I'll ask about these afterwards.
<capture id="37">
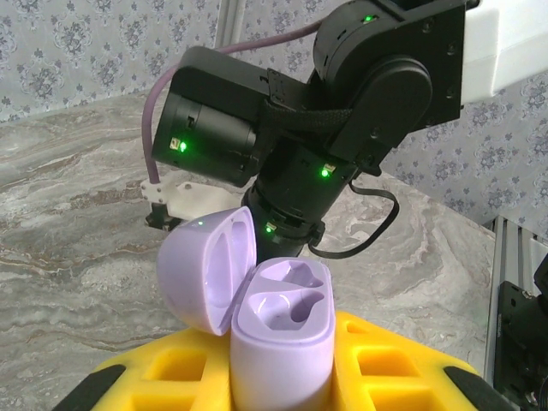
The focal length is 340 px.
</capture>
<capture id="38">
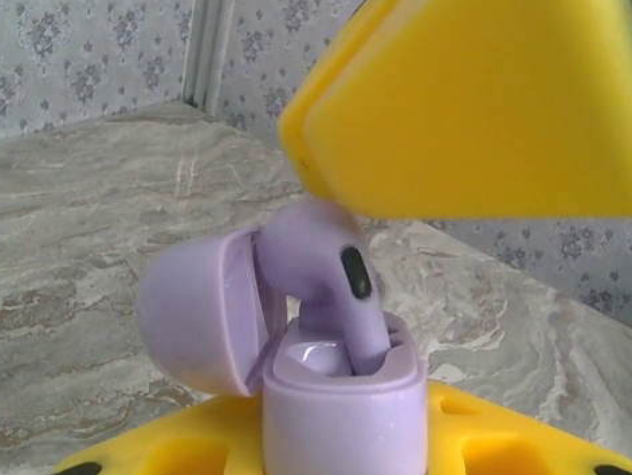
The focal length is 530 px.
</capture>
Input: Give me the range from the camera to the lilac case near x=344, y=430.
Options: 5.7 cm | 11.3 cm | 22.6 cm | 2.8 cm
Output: 5.7 cm
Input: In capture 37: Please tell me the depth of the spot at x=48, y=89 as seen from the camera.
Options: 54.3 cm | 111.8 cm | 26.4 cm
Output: 54.3 cm
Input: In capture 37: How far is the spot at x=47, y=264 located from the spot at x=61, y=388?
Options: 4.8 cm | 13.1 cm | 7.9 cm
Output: 13.1 cm
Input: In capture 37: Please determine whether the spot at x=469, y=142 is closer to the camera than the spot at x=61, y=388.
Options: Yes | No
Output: No
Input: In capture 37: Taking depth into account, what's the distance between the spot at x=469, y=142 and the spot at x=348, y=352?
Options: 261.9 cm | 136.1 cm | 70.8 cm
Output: 70.8 cm
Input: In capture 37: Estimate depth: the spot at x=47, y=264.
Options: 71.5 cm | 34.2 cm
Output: 34.2 cm
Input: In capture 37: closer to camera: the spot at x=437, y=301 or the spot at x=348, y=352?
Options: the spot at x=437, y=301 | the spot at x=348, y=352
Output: the spot at x=348, y=352
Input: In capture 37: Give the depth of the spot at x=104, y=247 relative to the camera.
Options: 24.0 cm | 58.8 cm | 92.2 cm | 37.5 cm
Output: 37.5 cm
